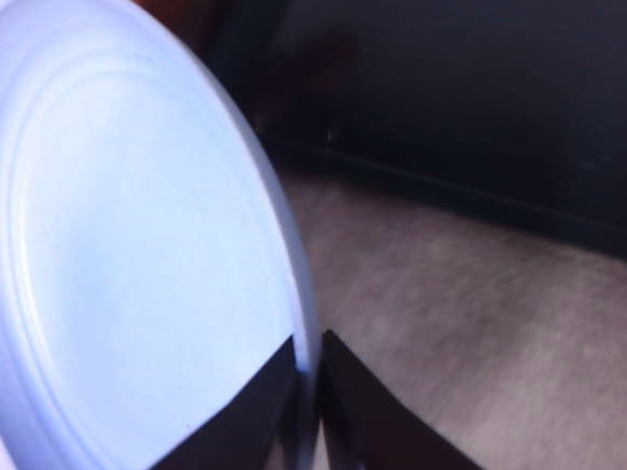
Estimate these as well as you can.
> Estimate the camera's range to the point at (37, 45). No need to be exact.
15 cm
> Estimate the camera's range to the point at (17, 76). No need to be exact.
17 cm
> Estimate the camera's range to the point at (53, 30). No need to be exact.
15 cm
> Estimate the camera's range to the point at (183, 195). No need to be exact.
14 cm
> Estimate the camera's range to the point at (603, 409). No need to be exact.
18 cm
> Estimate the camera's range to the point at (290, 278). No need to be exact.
9 cm
